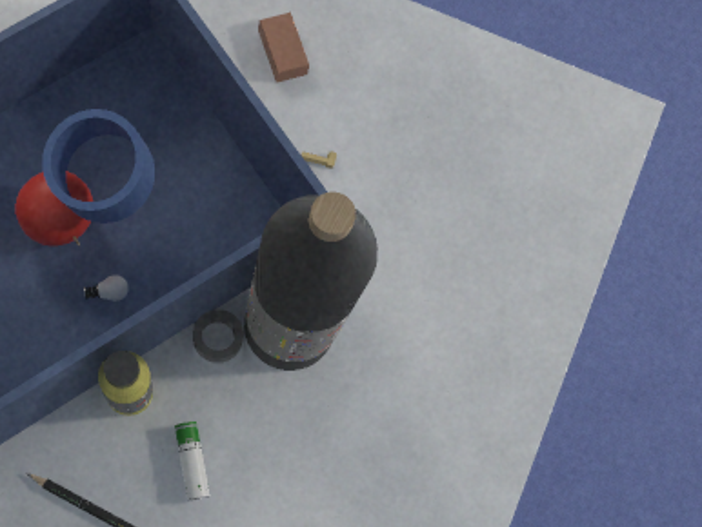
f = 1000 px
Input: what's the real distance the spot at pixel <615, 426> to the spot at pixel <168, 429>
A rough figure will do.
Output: 45in
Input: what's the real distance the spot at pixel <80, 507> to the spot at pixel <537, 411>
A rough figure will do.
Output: 17in
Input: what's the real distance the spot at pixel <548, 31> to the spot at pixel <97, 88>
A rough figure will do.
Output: 50in
